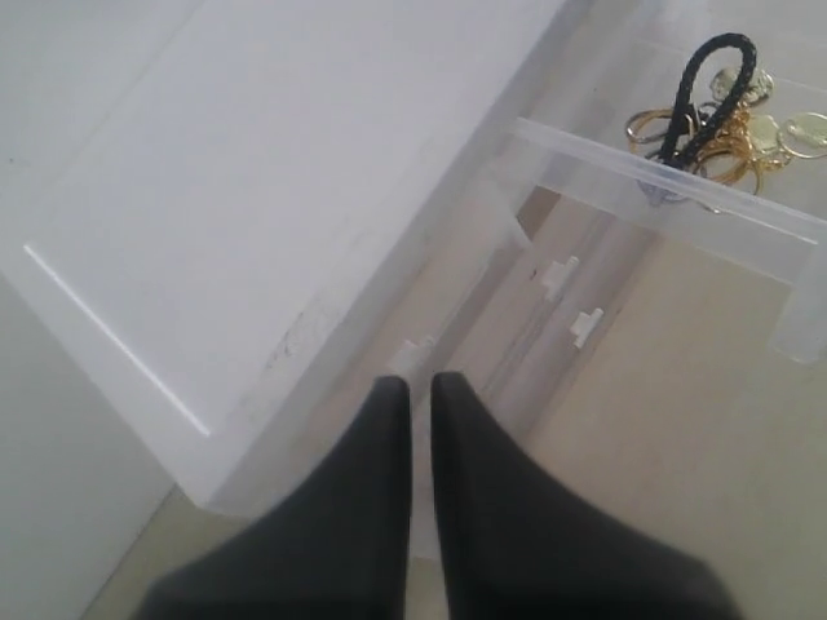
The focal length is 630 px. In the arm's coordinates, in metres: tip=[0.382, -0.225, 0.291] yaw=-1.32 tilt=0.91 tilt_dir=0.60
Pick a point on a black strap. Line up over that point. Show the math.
Black strap: at (719, 44)
Spot straight below the gripper: (532, 511)
Error right in the picture ≈ 0.093 m
Error up in the picture ≈ 0.220 m
Picture right, in the arm's axes = (cos(yaw), sin(yaw)) = (cos(-1.32), sin(-1.32)) = (0.248, -0.969)
Picture up, in the arm's axes = (-sin(yaw), cos(yaw)) = (0.969, 0.248)
Move = error right × picture right + error up × picture up = 0.093 × (0.248, -0.969) + 0.220 × (0.969, 0.248) = (0.236, -0.036) m
Target = tip + move = (0.382, -0.225) + (0.236, -0.036) = (0.618, -0.261) m
Length of the move = √(0.236² + (-0.036)²) = 0.239 m
Lined up to begin with (within 0.02 m)? 0.239 ≥ 0.02, so no
